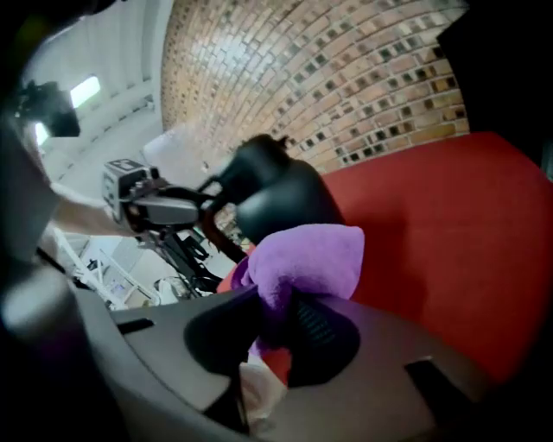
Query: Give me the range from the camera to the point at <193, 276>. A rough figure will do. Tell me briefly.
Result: Roughly 59 cm from the viewpoint.
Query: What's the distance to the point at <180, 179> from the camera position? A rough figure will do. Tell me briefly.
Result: I'd say 281 cm.
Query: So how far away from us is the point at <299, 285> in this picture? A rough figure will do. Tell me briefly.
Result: 9 cm or so.
